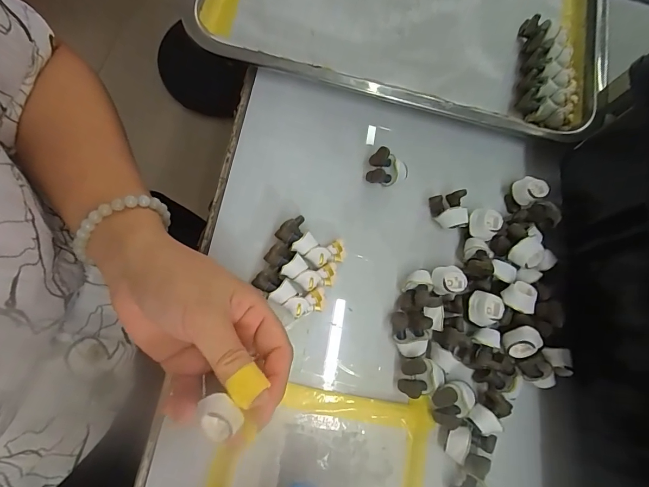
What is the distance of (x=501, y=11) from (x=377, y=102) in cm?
16.0

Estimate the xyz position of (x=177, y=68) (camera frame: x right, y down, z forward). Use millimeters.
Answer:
(-475, -562, 1189)

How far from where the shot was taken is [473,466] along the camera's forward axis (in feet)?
0.783

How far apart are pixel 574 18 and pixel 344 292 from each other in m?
0.333

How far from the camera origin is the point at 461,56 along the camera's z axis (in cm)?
32.3

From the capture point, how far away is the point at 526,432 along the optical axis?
0.864 feet

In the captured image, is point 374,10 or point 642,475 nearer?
point 642,475

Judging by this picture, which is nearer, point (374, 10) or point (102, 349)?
point (102, 349)

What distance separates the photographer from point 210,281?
20.7cm

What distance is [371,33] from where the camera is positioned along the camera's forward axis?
316mm

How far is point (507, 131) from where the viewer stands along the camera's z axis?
1.015 feet

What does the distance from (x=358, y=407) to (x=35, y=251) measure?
8.47 inches

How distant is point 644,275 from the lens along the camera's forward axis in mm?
266

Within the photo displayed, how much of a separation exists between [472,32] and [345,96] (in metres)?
0.132

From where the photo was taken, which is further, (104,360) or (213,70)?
(213,70)

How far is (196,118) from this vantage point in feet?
4.149

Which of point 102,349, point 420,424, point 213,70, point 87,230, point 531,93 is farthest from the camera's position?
point 213,70

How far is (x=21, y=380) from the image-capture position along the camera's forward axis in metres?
0.198

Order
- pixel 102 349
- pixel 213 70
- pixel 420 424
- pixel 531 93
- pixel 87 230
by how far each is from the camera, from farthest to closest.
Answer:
1. pixel 213 70
2. pixel 531 93
3. pixel 102 349
4. pixel 420 424
5. pixel 87 230

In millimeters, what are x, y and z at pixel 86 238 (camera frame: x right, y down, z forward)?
(-147, -3, 225)

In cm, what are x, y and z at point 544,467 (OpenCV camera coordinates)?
(15.0, 15.3, 26.3)

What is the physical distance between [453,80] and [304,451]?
306 millimetres

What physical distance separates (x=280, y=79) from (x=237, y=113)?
45 mm
